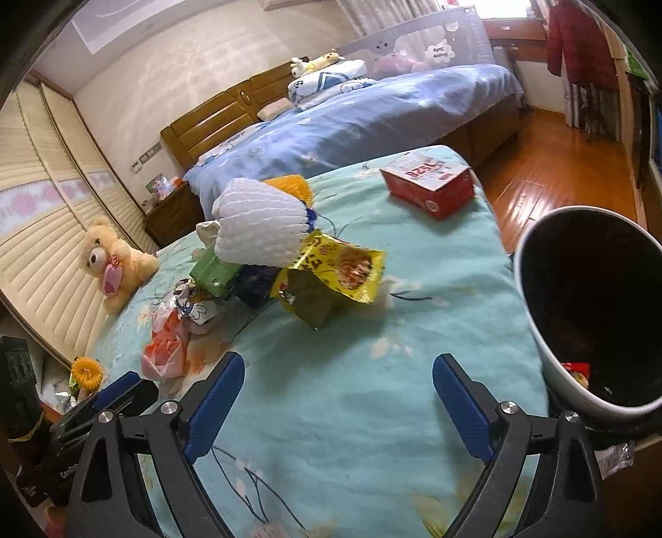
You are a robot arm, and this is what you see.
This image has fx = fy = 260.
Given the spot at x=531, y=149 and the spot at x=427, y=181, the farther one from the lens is the spot at x=531, y=149.
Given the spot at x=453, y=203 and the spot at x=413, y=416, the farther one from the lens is the spot at x=453, y=203.
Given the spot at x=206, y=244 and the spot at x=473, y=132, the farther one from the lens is the spot at x=473, y=132.
